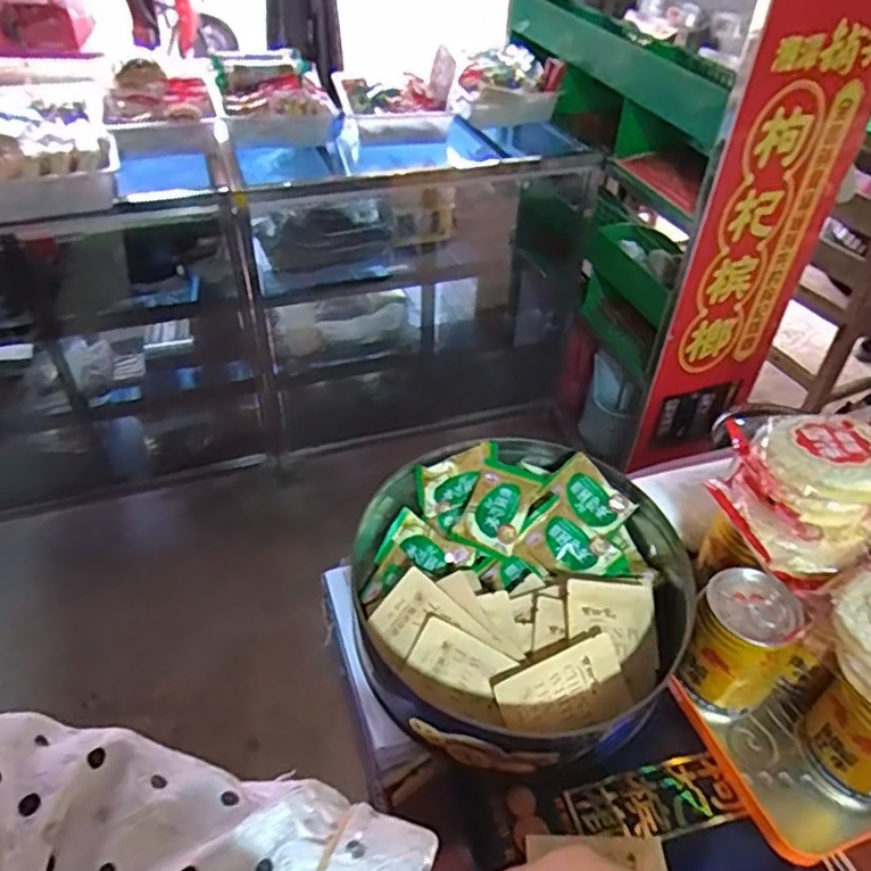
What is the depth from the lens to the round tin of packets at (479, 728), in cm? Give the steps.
Opposite edges: (354, 604), (696, 604)
Physical size parallel to the image plane ≈ 23.7 cm
Size in the image = 696 - 354 = 342 px
Focal length ≈ 680 px
Distance = focal length × physical size / size in the image = 680 × 23.7 / 342 = 47.1 cm
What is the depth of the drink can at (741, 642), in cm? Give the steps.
Opposite edges: (763, 571), (720, 715)
Physical size parallel to the image plane ≈ 9.8 cm
Size in the image = √((763 - 720)² + (715 - 571)²) = 150 px
Distance = focal length × physical size / size in the image = 680 × 9.8 / 150 = 44.4 cm
